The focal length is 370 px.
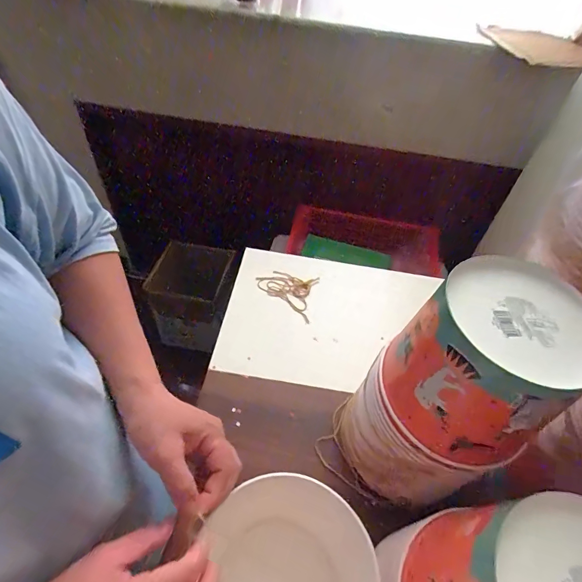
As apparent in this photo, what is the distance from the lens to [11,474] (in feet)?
0.675

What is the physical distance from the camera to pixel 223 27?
849 millimetres

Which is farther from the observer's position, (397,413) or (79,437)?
(397,413)

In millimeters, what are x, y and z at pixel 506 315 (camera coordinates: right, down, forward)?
(181, 21, 310)

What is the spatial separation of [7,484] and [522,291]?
39.5cm

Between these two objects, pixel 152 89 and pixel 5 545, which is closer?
pixel 5 545

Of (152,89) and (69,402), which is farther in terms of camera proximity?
(152,89)

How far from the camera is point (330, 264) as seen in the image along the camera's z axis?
761mm

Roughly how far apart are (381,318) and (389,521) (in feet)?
1.008

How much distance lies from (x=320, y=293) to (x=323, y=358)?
0.462 ft

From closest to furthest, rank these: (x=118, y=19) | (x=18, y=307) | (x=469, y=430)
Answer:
(x=18, y=307)
(x=469, y=430)
(x=118, y=19)

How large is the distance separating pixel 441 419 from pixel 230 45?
0.899 m

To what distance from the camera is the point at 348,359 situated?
1.994ft

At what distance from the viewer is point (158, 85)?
1014mm

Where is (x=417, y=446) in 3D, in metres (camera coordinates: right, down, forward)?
(0.124, 0.152, 0.361)

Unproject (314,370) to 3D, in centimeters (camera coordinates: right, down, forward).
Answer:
(3.8, 12.8, 59.2)

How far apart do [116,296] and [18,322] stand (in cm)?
15.6

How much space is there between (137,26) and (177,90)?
16.8 centimetres

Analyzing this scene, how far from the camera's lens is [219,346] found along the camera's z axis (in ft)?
1.990

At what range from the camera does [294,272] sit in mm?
719

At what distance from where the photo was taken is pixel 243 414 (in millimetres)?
541

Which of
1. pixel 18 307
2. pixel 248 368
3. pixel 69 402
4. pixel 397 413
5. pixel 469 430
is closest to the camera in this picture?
pixel 18 307

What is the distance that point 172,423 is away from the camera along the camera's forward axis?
319 millimetres
